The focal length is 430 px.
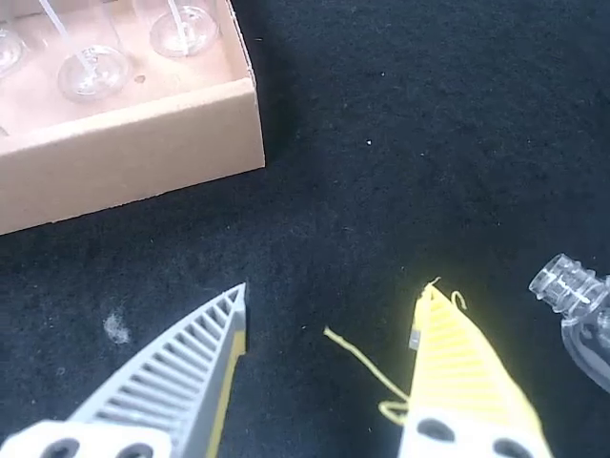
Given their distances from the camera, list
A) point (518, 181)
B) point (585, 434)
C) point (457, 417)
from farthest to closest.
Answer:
point (518, 181) > point (585, 434) > point (457, 417)

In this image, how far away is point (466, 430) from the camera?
0.240 feet

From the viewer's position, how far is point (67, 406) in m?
0.172

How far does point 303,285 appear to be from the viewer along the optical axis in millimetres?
191

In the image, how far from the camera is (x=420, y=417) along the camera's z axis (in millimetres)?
77

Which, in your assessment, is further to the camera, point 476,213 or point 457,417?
point 476,213

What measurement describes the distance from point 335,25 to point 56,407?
24.4 cm

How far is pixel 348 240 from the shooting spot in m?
0.200

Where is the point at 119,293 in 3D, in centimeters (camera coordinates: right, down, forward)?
(-7.7, 3.1, 19.2)

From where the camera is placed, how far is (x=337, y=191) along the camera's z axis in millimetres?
212

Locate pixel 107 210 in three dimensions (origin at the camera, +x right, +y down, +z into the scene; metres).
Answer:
(-0.091, -0.006, 0.212)

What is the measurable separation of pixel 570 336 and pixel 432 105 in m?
0.129

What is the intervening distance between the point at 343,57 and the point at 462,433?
0.726 ft

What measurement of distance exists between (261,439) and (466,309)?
0.321ft

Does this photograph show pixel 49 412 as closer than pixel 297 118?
Yes

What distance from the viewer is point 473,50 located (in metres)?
0.249

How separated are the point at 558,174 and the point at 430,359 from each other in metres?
0.159

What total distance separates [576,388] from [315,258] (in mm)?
114

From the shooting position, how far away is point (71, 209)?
204 mm

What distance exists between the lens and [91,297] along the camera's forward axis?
192 mm

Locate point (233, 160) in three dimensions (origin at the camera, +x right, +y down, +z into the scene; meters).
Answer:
(-0.029, -0.029, 0.203)

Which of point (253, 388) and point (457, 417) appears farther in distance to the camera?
point (253, 388)

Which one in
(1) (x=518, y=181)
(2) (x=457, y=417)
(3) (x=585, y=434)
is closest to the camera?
(2) (x=457, y=417)
